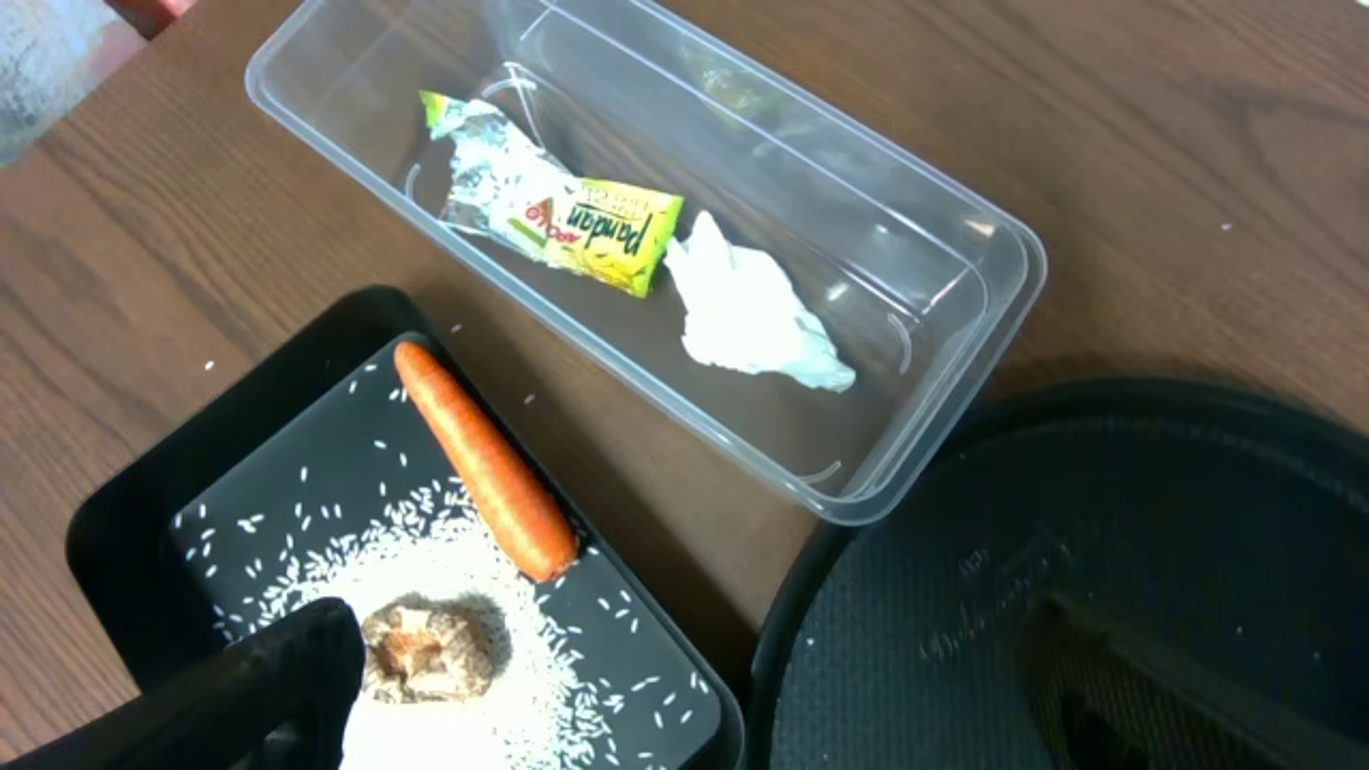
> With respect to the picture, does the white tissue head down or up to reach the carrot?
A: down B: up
A
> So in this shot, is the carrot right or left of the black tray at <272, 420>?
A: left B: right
B
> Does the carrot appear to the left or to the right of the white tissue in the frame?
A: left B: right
A
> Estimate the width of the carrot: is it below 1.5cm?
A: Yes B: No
B
